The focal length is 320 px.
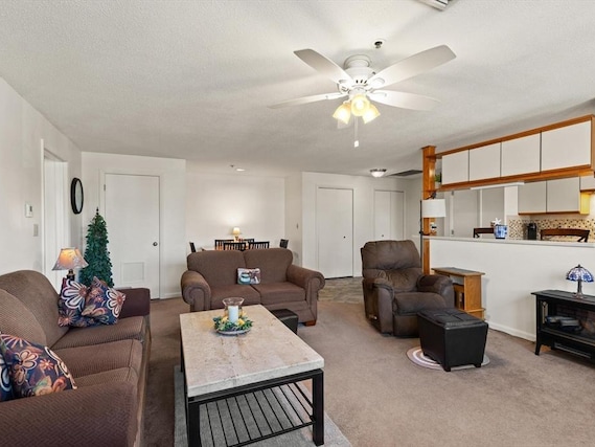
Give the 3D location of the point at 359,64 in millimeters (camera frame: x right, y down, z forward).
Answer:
(396, -1017, 2041)

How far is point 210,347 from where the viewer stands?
1988 mm

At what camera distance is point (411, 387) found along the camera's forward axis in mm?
2387

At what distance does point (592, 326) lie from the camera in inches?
106

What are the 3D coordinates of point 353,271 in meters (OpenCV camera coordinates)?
(1.29, 1.09, 7.24)

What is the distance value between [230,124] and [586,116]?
344 cm

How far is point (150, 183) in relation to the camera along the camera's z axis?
17.1ft

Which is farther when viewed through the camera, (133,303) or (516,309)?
(516,309)

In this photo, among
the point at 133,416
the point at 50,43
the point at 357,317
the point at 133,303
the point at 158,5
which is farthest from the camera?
the point at 357,317

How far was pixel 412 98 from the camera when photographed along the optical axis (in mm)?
2126

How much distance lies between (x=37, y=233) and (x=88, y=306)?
109cm

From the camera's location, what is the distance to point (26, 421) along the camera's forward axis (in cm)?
104

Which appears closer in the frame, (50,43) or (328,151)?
(50,43)

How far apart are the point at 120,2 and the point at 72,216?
3504 mm

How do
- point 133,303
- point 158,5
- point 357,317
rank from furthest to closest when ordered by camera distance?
1. point 357,317
2. point 133,303
3. point 158,5

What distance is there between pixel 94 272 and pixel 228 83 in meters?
3.29

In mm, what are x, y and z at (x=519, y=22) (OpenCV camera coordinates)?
(1181, -1069, 1692)

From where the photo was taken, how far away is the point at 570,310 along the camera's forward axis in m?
2.84

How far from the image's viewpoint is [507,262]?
142 inches

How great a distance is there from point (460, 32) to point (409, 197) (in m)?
6.24

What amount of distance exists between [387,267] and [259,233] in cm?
360

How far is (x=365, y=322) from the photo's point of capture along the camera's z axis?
3932 mm
